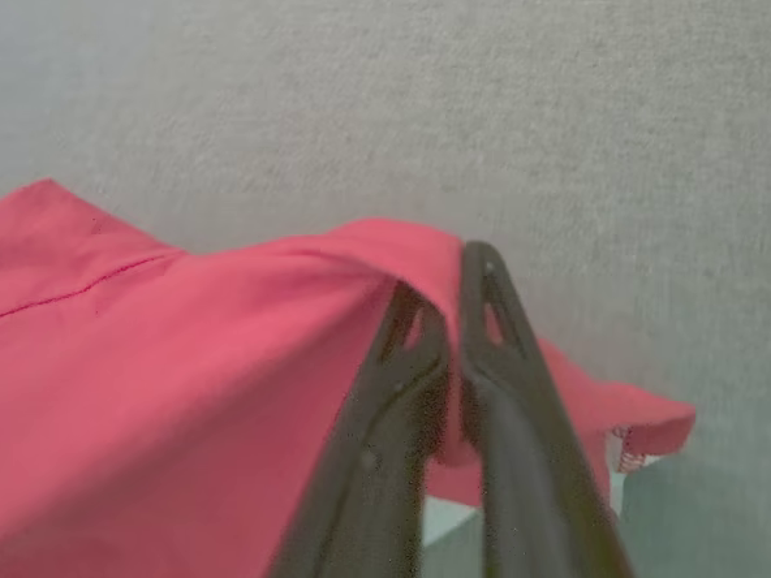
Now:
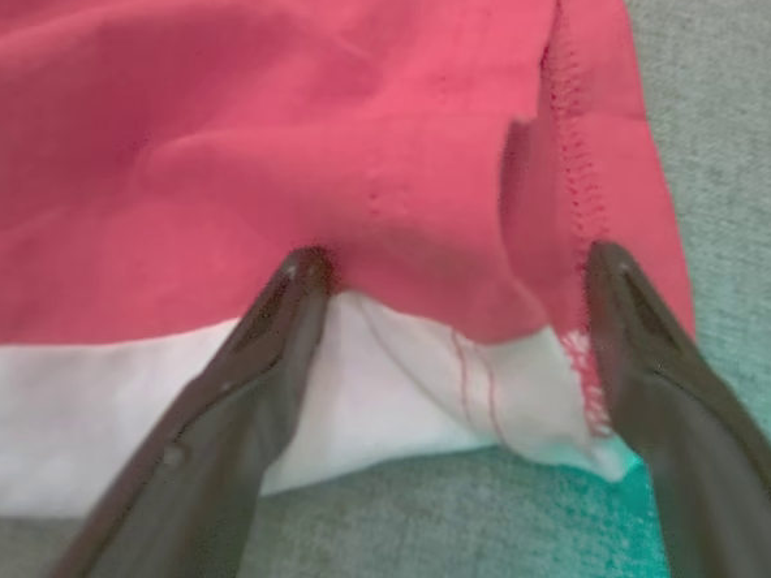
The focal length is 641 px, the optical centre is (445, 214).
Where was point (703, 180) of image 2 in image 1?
[702, 276]
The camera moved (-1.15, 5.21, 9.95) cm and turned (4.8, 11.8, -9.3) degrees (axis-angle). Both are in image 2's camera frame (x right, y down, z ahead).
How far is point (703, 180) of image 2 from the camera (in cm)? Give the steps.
In image 1: (702, 276)
Lens distortion: small
Corrected for the turn = (702, 276) rotated by (-4.8, -11.8, 9.3) degrees = (545, 354)
Parallax in y = 354 - 180 = 174 px
Pixels from centre = 354 - 214 = 140 px
Depth = (focal length × move down - pixels from centre × move ahead) / parallax = (641 × 5.21 - 140 × 9.95) / 174 = (3339.61 - 1393) / 174 = 1946.61 / 174 = 11.2 cm
